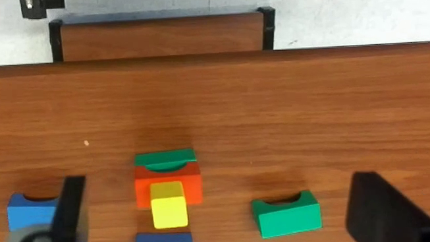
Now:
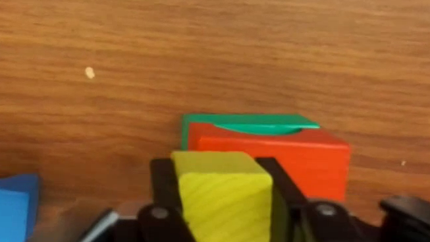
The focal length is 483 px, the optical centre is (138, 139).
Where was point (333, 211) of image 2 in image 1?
on the gripper
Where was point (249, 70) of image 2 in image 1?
[165, 131]
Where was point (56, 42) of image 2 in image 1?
[68, 131]
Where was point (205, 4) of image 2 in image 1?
[137, 103]
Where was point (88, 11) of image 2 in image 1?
[80, 115]
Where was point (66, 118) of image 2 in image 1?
[78, 165]
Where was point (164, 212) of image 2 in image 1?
on the gripper
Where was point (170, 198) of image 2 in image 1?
on the gripper
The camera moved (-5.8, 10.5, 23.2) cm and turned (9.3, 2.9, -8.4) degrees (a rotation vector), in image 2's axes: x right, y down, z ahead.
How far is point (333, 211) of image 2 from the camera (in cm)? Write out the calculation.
Same point in image 1: it moves with the camera, so can't triangulate
Estimated depth ≈ 12.7 cm
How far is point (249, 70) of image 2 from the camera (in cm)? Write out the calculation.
Same point in image 1: (165, 131)
Lens distortion: small
Corrected for the turn = (165, 131) rotated by (-9.3, -2.9, 8.4) degrees = (136, 212)
Disparity in y = 212 − 70 = 142 px
Pixels from centre = 212 − 139 = 73 px
Depth = (focal length × move down − pixels from centre × move ahead) / disparity = (483 × 10.5 − 73 × 23.2) / 142 = (5071.5 − 1693.6) / 142 = 3377.9 / 142 = 23.8 cm
